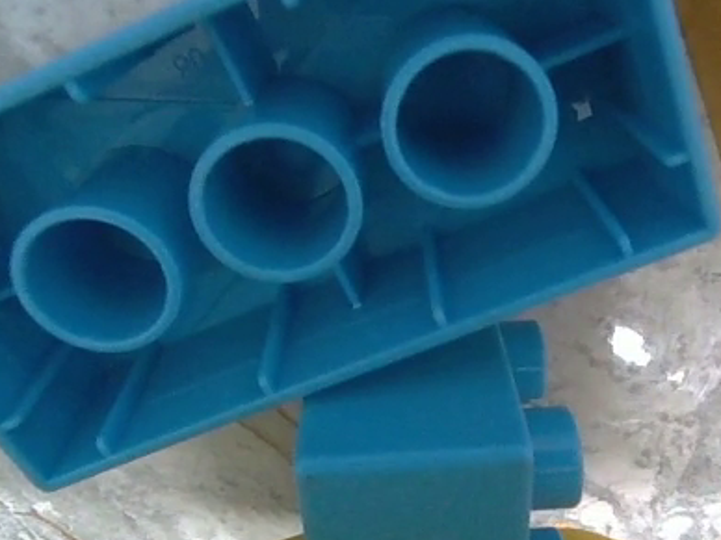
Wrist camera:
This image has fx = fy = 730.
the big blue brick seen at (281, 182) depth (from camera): 7 cm
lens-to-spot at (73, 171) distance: 8 cm
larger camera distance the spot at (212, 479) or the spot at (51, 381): The spot at (212, 479)
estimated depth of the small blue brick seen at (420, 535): 6 cm
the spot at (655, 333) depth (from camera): 9 cm
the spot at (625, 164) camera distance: 7 cm
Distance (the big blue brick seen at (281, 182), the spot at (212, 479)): 5 cm
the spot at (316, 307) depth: 7 cm
